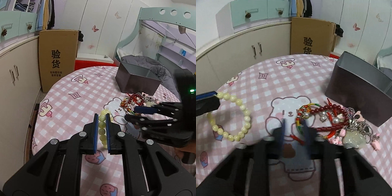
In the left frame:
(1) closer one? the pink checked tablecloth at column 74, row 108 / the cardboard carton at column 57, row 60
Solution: The pink checked tablecloth.
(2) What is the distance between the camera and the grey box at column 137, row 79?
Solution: 0.252 m.
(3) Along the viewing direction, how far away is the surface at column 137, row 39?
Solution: Close to 1.524 m.
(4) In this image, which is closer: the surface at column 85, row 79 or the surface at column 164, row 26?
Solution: Looks like the surface at column 85, row 79.
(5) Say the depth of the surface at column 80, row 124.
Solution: That's 0.174 m.
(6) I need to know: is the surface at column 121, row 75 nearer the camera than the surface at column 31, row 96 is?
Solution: Yes.
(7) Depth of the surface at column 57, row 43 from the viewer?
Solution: Its depth is about 0.787 m.
